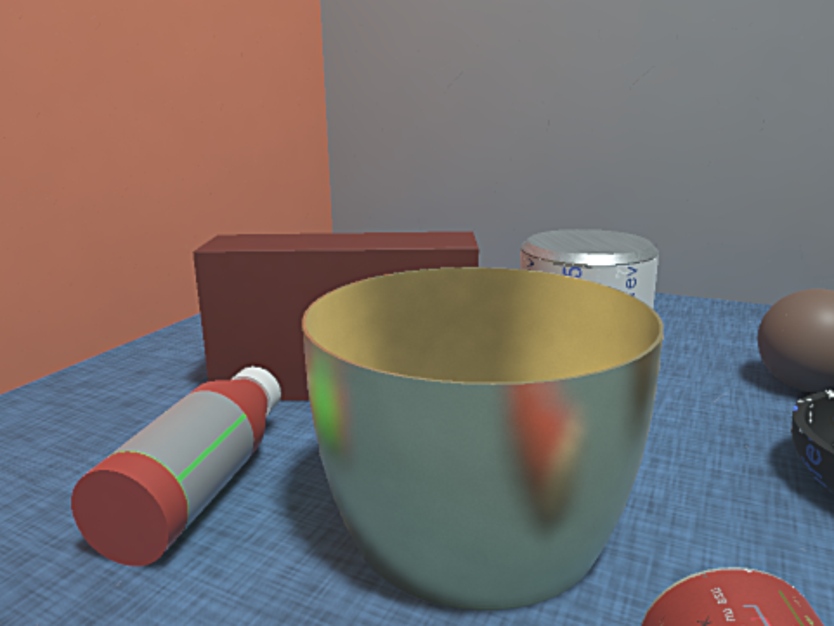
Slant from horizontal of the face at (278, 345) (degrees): 90
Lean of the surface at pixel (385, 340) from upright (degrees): 4
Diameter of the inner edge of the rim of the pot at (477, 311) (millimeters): 143
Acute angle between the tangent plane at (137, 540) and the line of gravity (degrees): 0
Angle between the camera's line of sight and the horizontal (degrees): 19
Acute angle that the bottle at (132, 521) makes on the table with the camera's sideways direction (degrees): 77
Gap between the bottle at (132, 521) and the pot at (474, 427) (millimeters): 50
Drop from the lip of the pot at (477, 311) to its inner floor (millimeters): 96
